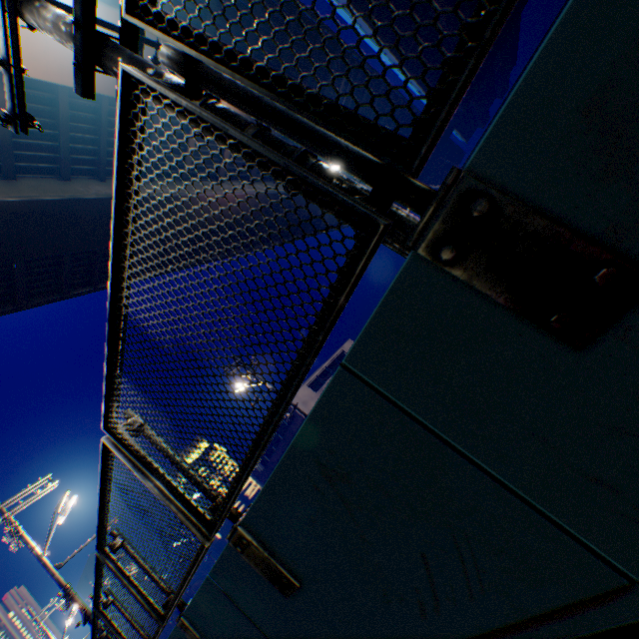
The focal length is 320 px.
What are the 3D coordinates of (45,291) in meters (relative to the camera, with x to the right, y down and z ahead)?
(-11.92, -1.24, 13.89)

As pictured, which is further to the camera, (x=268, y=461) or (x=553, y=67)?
(x=268, y=461)

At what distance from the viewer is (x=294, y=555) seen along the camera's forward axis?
6.79 feet

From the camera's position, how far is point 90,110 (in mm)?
11133

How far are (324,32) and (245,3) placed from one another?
6619mm

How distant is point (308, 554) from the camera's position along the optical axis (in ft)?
6.53

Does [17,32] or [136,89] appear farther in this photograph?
[17,32]

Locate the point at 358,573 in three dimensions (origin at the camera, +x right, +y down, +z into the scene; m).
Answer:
(0.22, 1.44, 1.81)

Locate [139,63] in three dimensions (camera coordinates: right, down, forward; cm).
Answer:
(-118, -168, 209)

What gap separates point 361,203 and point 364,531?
1615 millimetres

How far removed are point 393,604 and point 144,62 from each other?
11.9 feet

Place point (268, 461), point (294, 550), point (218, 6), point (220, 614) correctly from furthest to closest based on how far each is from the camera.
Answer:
point (268, 461)
point (218, 6)
point (220, 614)
point (294, 550)

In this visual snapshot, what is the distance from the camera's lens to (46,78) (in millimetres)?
8523

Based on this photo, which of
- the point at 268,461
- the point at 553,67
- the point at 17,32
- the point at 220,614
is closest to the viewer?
the point at 553,67

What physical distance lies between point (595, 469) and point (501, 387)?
1.24ft

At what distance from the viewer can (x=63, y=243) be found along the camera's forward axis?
11414mm

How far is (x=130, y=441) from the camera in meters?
2.36

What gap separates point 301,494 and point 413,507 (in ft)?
2.17

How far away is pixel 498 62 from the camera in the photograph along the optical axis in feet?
180

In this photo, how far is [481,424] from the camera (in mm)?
1163

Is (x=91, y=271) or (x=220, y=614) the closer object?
(x=220, y=614)

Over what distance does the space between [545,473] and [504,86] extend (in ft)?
313

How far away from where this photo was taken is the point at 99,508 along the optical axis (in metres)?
3.18
